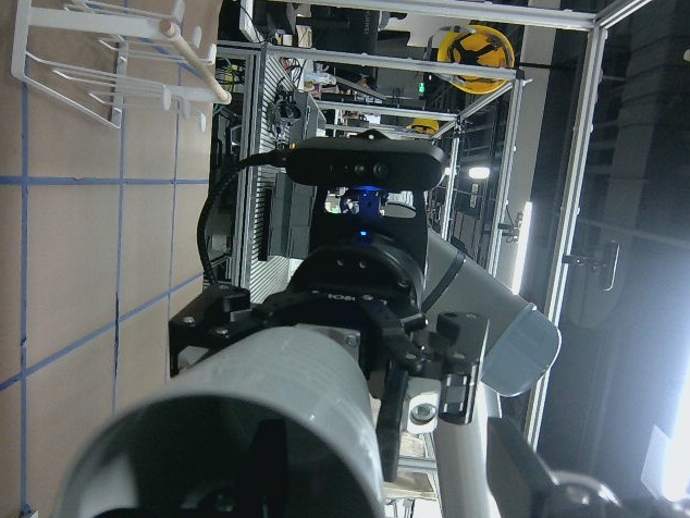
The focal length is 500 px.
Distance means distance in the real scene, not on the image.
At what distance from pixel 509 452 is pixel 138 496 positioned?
106mm

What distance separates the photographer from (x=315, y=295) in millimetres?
238

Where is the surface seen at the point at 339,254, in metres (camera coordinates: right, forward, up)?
(-0.003, 0.258, 0.002)

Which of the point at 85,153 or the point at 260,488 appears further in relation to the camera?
the point at 85,153

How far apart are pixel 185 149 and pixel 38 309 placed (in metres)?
0.54

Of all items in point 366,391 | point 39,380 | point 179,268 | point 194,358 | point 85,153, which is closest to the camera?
point 366,391

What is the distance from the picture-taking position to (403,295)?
0.26 meters

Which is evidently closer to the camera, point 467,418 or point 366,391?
point 366,391

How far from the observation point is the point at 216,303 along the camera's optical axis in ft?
0.77

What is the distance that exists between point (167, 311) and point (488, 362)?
0.85 m

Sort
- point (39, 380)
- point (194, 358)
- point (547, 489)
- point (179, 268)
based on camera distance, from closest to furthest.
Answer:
point (547, 489), point (194, 358), point (39, 380), point (179, 268)

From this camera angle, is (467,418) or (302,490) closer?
(302,490)

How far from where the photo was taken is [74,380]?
0.74m

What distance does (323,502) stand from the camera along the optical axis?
0.556 ft

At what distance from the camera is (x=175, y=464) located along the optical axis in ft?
0.52

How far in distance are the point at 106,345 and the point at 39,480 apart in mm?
219

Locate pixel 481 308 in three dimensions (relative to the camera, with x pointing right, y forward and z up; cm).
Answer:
(10.4, 38.2, -3.8)

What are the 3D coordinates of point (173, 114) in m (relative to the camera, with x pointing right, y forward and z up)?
(-0.343, 1.014, 0.289)

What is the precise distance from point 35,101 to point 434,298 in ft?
1.72

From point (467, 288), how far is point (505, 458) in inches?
10.07

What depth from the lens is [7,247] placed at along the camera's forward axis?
0.57 m

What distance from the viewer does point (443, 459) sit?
540 millimetres

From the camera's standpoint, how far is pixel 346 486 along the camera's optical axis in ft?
0.56
